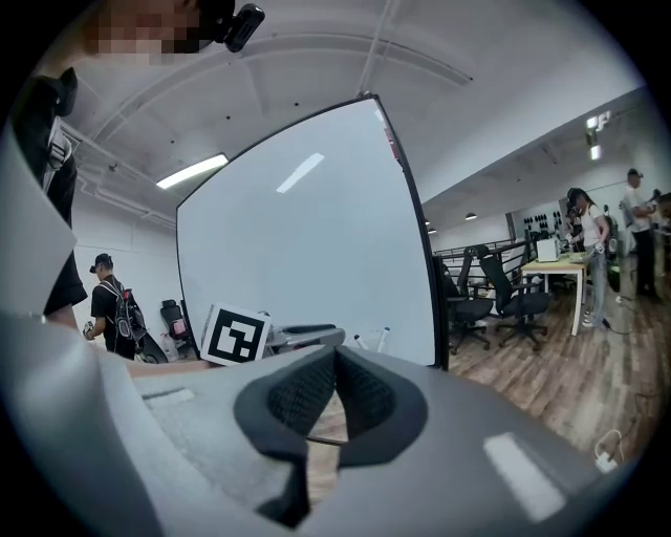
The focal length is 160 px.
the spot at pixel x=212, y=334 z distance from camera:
133 millimetres.
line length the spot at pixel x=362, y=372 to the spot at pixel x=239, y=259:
612 millimetres.
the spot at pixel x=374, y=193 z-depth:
406 millimetres.
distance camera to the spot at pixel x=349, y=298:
441 millimetres.
